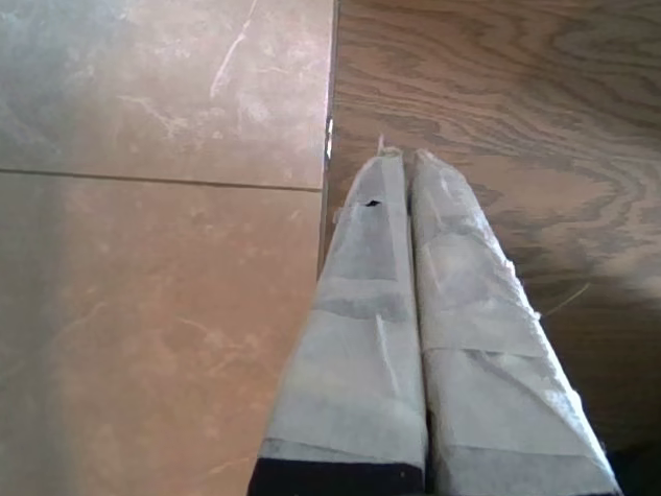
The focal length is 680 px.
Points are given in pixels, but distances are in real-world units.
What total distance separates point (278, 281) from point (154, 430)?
17.9cm

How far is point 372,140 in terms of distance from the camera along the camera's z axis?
0.581 m

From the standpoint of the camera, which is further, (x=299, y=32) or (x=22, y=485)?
(x=22, y=485)

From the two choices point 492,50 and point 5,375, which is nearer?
point 492,50

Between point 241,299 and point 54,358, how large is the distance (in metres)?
0.181

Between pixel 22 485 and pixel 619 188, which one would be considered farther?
pixel 22 485

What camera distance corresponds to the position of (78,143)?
0.593 metres

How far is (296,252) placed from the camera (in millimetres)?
595

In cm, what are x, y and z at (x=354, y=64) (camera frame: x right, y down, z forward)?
(2.3, -16.1, 57.5)

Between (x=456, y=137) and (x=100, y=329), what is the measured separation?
14.26 inches

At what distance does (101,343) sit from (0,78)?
253mm

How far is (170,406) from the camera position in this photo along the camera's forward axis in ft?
2.019

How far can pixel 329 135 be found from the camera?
22.94 inches

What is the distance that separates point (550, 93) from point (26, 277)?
0.495m

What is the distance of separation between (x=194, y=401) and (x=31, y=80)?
322 millimetres

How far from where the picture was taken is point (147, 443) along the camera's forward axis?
2.041 feet

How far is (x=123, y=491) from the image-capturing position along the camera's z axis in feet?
2.070

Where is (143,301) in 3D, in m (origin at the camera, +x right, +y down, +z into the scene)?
(-0.166, 0.047, 0.605)

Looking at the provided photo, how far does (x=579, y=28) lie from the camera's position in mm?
560

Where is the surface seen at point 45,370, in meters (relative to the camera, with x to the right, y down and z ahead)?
(-0.259, 0.111, 0.619)

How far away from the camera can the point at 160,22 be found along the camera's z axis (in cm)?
57.8
